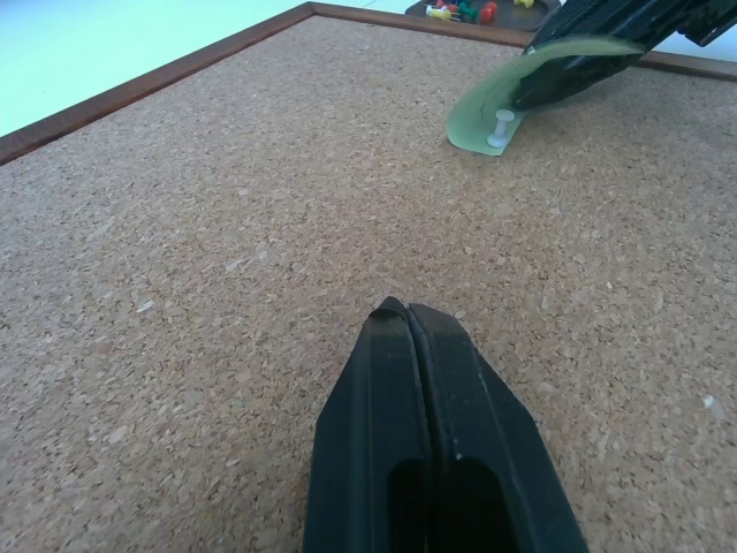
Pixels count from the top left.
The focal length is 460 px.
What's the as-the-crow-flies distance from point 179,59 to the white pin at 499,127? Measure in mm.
177 mm.

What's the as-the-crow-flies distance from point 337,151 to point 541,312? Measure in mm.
98 mm.

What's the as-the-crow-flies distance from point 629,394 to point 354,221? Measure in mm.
87 mm.

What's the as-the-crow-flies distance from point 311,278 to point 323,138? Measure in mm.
77 mm.

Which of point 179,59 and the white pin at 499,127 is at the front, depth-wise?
The white pin at 499,127.

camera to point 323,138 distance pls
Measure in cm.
17.8 cm.

